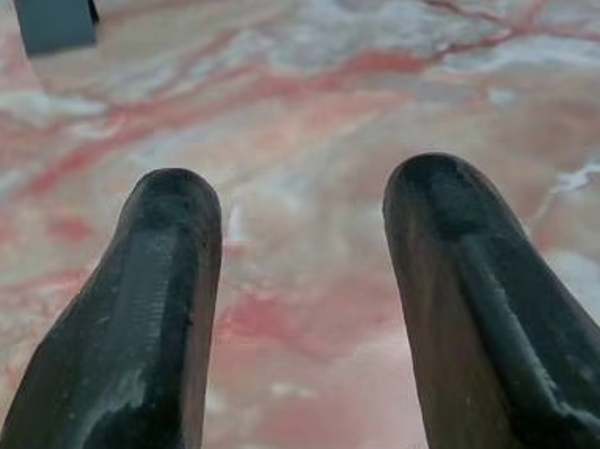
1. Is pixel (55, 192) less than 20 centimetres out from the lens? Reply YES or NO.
NO.
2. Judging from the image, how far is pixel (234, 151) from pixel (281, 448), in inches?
Somewhere around 8 inches.
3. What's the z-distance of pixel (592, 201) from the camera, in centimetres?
Close to 32 centimetres.
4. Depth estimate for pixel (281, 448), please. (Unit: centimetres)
Depth: 23 centimetres.
